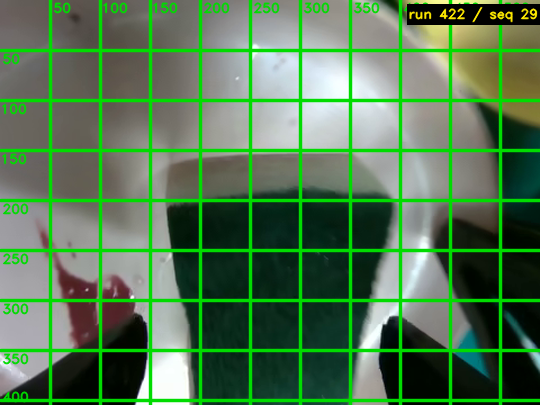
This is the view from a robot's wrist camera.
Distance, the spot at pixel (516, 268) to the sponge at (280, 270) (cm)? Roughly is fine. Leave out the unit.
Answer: 6
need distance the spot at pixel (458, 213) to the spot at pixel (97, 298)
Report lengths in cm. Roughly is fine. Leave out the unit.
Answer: 12
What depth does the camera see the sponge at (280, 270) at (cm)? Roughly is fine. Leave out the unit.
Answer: 9
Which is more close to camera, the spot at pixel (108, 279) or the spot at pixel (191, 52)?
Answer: spot at pixel (191, 52)
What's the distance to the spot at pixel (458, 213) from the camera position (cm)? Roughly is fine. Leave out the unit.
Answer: 12
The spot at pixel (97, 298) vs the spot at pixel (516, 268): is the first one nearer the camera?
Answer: no
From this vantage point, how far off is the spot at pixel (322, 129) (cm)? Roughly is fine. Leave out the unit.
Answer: 11
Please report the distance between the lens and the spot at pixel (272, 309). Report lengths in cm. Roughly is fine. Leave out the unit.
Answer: 9
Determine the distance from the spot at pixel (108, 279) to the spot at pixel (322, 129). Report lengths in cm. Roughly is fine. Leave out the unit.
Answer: 8
